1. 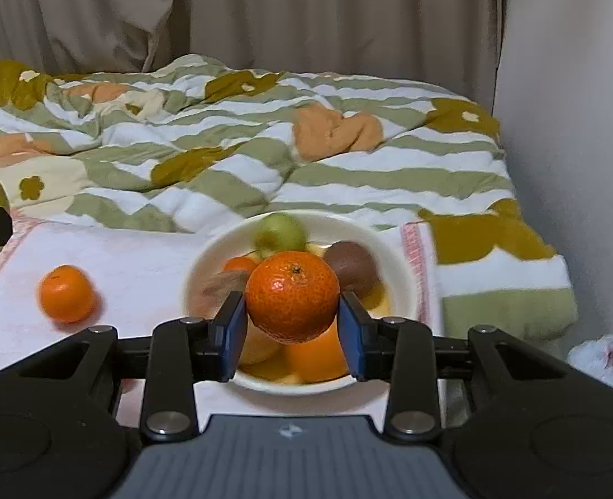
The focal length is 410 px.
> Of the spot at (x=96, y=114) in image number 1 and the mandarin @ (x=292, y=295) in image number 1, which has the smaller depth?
The mandarin @ (x=292, y=295) in image number 1.
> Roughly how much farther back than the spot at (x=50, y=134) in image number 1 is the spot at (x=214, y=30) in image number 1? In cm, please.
About 37.0 cm.
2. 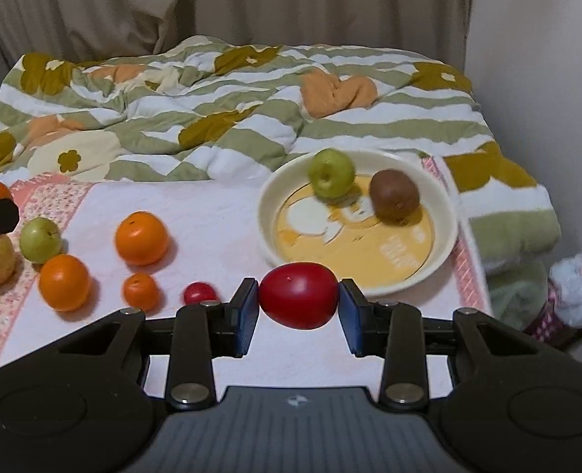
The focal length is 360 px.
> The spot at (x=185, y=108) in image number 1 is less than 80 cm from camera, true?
Nope.
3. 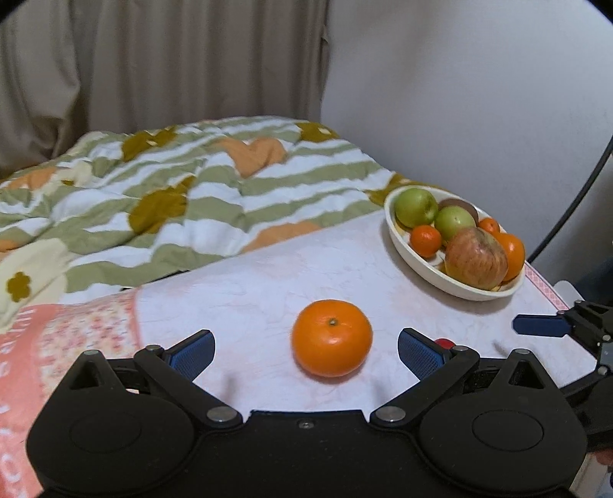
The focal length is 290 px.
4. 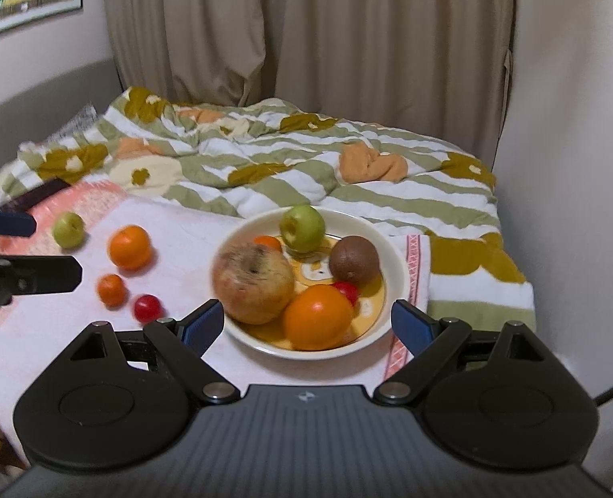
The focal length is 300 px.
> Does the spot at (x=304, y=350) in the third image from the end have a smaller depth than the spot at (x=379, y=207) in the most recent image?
Yep.
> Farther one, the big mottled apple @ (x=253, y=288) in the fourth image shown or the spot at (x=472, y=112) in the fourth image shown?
The spot at (x=472, y=112) in the fourth image shown.
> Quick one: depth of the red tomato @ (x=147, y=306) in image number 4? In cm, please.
About 25.9 cm.
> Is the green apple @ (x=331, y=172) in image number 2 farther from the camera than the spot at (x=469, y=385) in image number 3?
Yep.
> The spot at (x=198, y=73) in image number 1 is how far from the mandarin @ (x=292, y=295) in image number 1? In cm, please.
About 128.3 cm.
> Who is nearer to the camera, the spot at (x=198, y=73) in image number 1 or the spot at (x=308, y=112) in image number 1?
The spot at (x=308, y=112) in image number 1.
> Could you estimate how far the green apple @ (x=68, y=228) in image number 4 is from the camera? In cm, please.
About 32.4 cm.
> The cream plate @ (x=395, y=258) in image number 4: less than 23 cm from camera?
Nope.
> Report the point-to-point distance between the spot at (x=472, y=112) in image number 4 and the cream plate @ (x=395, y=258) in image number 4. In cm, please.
About 122.5 cm.
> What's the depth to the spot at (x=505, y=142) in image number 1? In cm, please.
About 117.1 cm.
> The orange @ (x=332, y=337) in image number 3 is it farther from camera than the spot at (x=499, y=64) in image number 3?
Nope.
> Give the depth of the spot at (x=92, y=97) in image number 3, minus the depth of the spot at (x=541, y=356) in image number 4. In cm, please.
68.6 cm.
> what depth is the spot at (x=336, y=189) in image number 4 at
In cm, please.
About 81.7 cm.
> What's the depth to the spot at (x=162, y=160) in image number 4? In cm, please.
About 84.7 cm.
